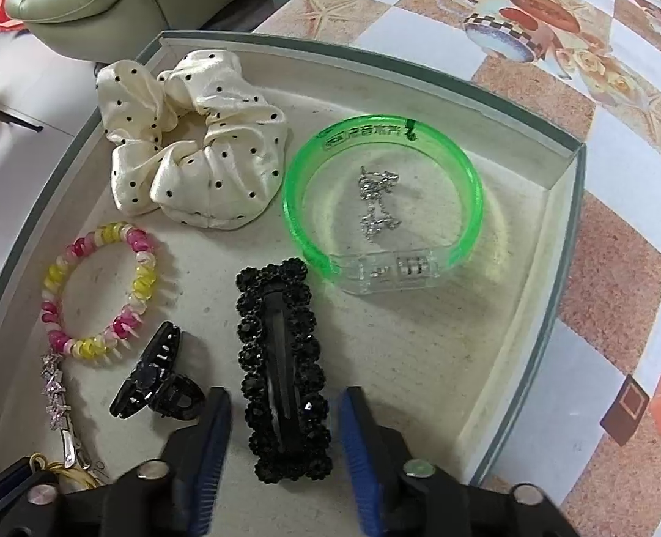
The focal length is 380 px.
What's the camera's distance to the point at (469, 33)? about 18.0 cm
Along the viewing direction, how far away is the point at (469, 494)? about 7.1 cm
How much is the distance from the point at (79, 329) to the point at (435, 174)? about 17.7 cm
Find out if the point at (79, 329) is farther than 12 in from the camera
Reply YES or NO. NO
